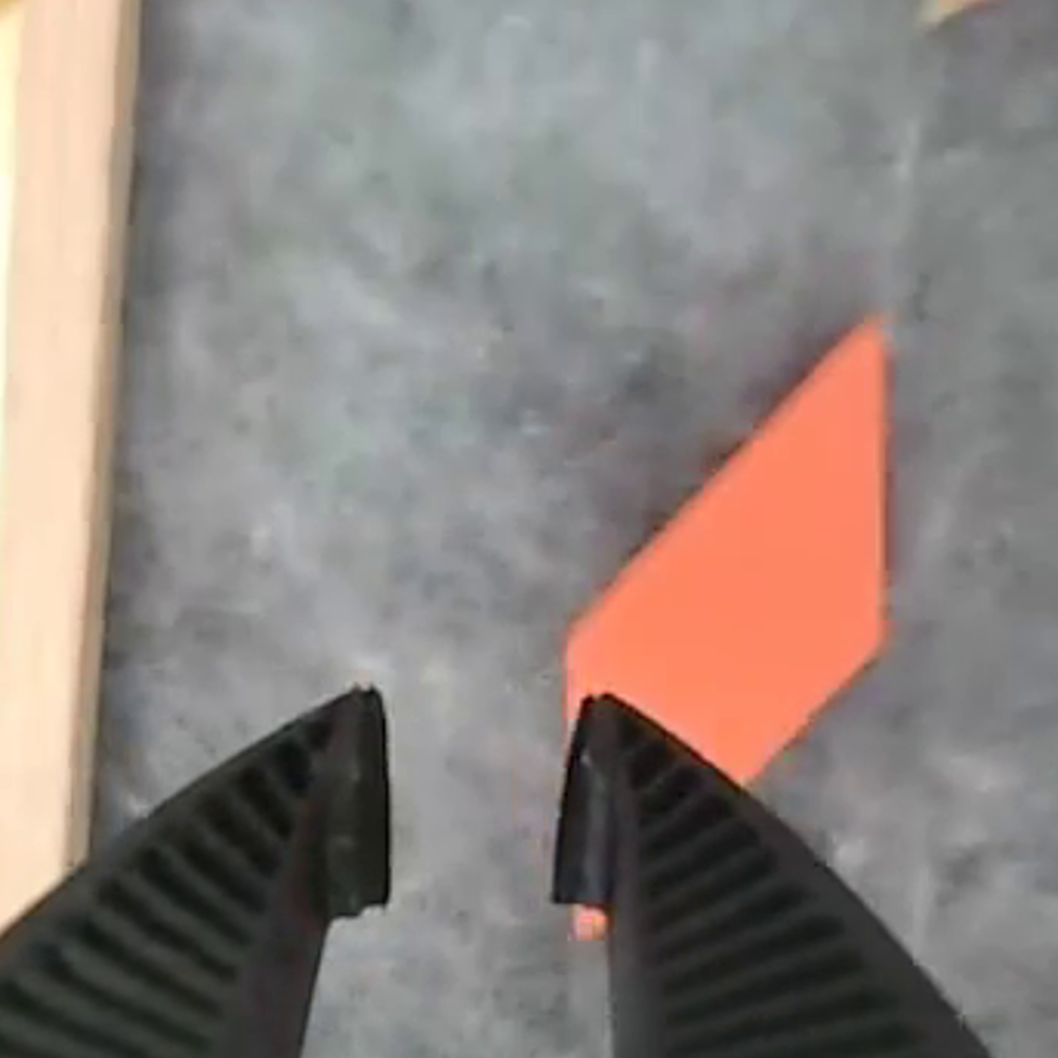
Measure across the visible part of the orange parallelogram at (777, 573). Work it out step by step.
Physical span ≈ 2.8 cm
Opposite edges: (695, 496), (869, 661)
Span in the image = √((869 − 695)² + (661 − 496)²) = 240 px
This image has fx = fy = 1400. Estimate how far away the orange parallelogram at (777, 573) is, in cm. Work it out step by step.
Distance = focal length × physical span / span in the image = 1400 × 2.8 / 240 = 16.3 cm
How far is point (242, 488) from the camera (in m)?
0.159
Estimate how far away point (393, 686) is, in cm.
16.3
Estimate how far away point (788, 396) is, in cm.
15.7
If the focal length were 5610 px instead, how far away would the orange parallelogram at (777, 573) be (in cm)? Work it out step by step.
Distance = focal length × physical span / span in the image = 5610 × 2.8 / 240 = 65.4 cm
